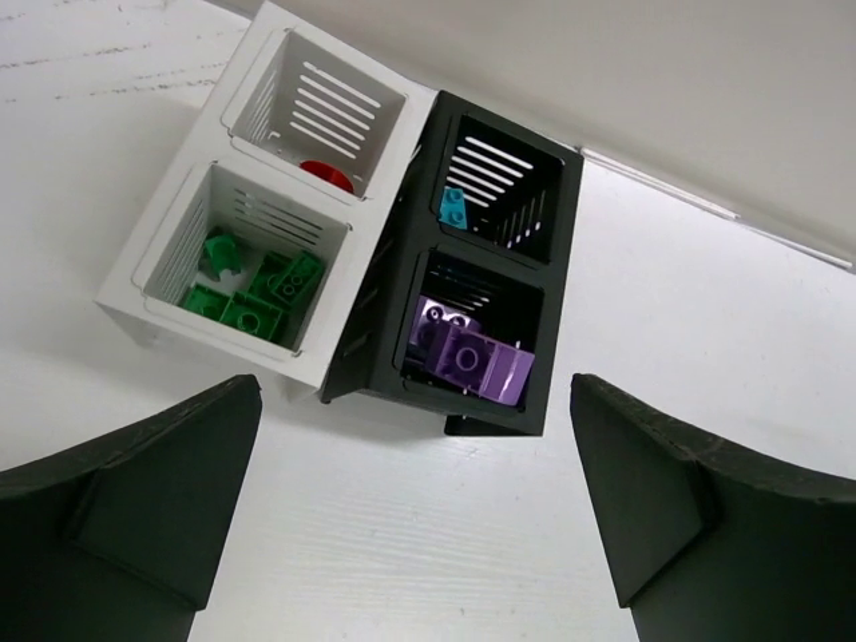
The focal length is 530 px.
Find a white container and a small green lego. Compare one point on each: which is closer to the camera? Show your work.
White container: pixel (236, 179), depth: about 26.6 cm
Small green lego: pixel (298, 281), depth: about 33.0 cm
Comparison: 26.6 < 33.0
Answer: white container
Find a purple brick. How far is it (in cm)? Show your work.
Position in the image: (464, 357)
Edge pixels: (431, 345), (524, 382)
Size in pixels = sqrt((524 - 431)^2 + (382 - 345)^2) = 100 px
True size: about 5.8 cm
Depth = focal length * true size / size in pixels = 530 * 5.8 / 100 = 30.7 cm
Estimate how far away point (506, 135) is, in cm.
32.9
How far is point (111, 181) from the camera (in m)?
0.356
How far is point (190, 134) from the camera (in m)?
0.256
